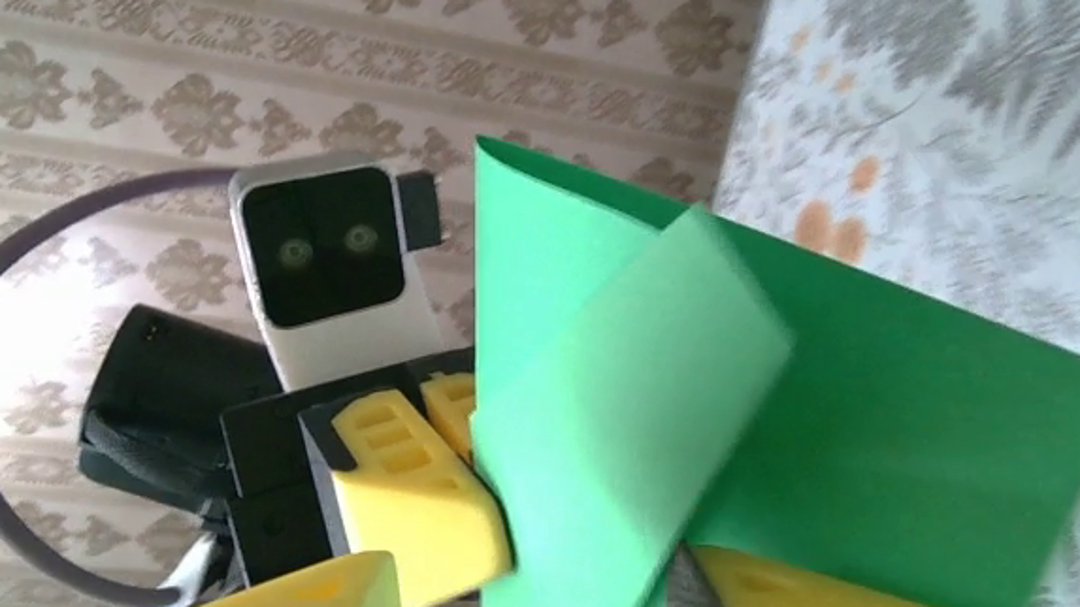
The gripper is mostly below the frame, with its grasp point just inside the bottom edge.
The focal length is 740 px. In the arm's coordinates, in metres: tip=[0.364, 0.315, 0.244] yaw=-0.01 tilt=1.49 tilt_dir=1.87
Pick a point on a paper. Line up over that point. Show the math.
Paper: at (915, 459)
Where the gripper would land: (643, 590)
Offset right in the picture ≈ 0.033 m
Offset up in the picture ≈ 0.001 m
Picture right, in the arm's axes = (cos(yaw), sin(yaw)) = (cos(-0.01), sin(-0.01)) = (1.000, -0.010)
Picture up, in the arm's axes = (-sin(yaw), cos(yaw)) = (0.010, 1.000)
Move = offset right × picture right + offset up × picture up = 0.033 × (1.000, -0.010) + 0.001 × (0.010, 1.000) = (0.033, 0.001) m
Goal = tip + move = (0.364, 0.315) + (0.033, 0.001) = (0.397, 0.316) m
Distance to move = √(0.033² + 0.001²) = 0.033 m
Lined up already (within 0.02 m)? 0.033 ≥ 0.02, so no
